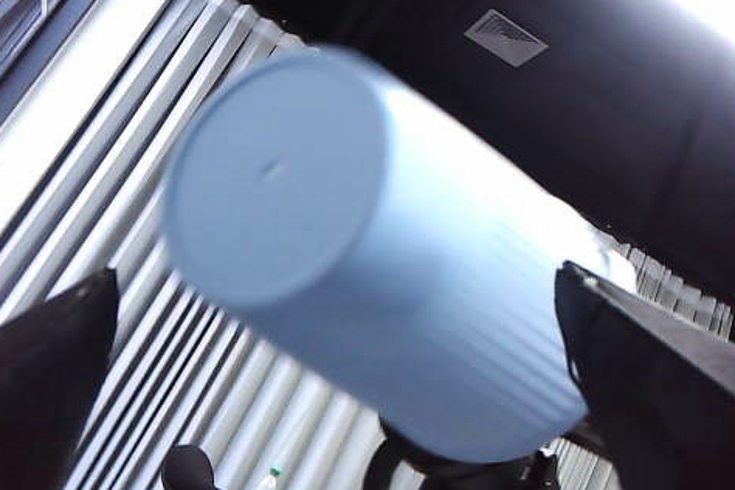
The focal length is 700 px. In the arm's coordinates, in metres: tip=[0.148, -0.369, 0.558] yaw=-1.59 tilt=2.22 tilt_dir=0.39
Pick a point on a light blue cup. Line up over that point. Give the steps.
Light blue cup: pixel (372, 253)
Where the gripper would land: (338, 287)
Error right in the picture ≈ 0.003 m
Error up in the picture ≈ 0.008 m
Picture right, in the arm's axes = (cos(yaw), sin(yaw)) = (cos(-1.59), sin(-1.59)) = (-0.019, -1.000)
Picture up, in the arm's axes = (-sin(yaw), cos(yaw)) = (1.000, -0.019)
Move = error right × picture right + error up × picture up = 0.003 × (-0.019, -1.000) + 0.008 × (1.000, -0.019) = (0.008, -0.003) m
Target = tip + move = (0.148, -0.369) + (0.008, -0.003) = (0.156, -0.372) m
Distance to move = √(0.008² + (-0.003)²) = 0.009 m
Lined up before the move (within 0.02 m)? 0.009 < 0.02, so yes
